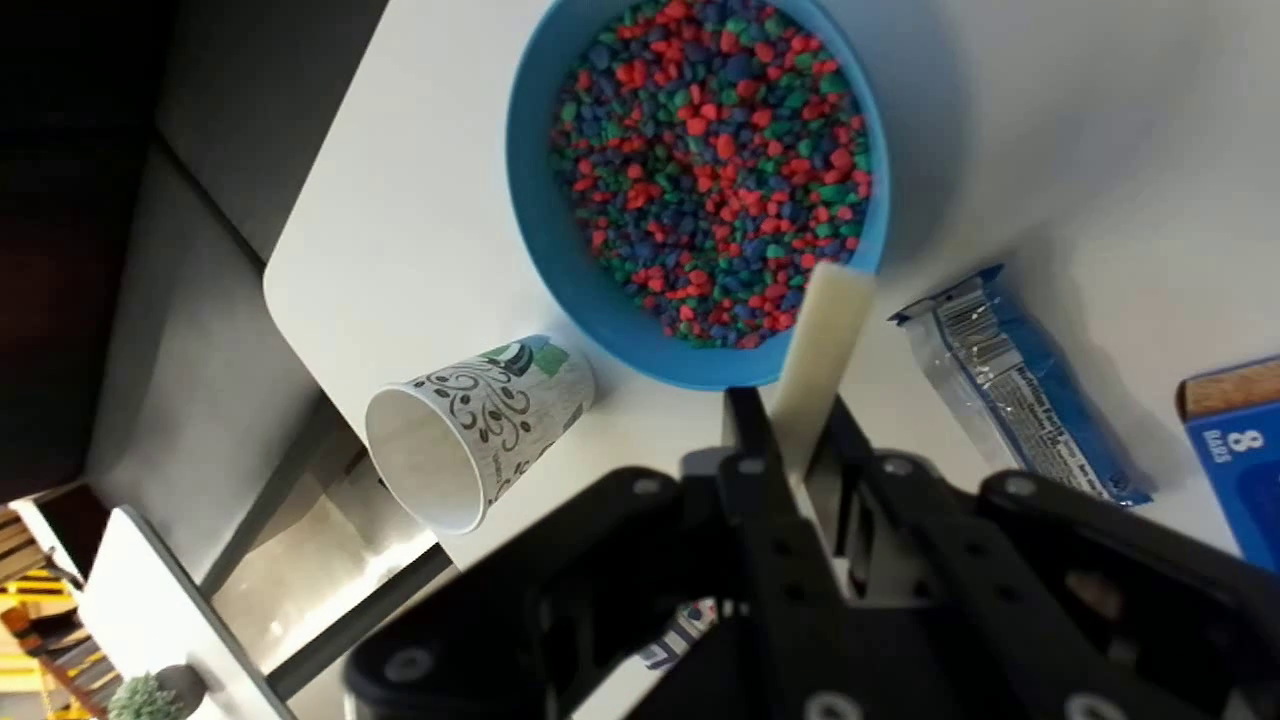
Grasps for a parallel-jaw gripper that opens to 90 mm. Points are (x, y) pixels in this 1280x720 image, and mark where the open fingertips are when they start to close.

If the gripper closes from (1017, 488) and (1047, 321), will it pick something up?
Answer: No

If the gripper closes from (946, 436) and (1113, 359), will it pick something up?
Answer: Yes

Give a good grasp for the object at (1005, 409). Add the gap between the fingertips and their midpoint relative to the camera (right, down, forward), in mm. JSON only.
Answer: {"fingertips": [[951, 424], [1100, 371]], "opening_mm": 64, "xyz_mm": [159, 16, 311]}

